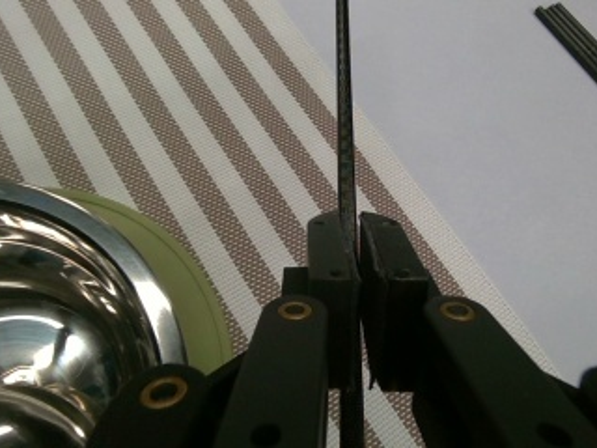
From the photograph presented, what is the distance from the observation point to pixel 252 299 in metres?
0.169

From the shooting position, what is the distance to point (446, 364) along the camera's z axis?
6.1 centimetres

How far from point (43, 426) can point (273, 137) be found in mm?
143

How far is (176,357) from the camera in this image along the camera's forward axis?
0.364ft

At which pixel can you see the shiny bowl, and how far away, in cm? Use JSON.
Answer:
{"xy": [32, 308], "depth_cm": 15.2}

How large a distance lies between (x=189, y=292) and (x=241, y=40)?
134mm

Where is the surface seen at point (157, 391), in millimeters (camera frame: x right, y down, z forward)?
(-20, 24, 58)

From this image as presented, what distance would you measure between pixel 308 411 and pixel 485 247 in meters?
0.165

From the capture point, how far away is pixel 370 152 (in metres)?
0.198

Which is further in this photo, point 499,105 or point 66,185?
point 499,105

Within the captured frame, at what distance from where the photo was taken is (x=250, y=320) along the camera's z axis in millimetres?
166

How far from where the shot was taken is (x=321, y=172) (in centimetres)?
19.2

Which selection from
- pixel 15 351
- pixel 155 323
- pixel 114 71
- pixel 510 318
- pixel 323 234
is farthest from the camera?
pixel 114 71

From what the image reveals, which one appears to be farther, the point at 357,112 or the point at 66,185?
the point at 357,112

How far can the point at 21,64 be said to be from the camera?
0.196 m

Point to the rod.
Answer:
[346,131]

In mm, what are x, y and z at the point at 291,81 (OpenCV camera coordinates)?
(-3, -73, 207)

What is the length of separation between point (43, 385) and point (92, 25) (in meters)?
0.169

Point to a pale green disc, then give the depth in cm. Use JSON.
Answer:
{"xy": [185, 299], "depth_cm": 16.0}

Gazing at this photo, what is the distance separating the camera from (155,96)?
19.7 cm
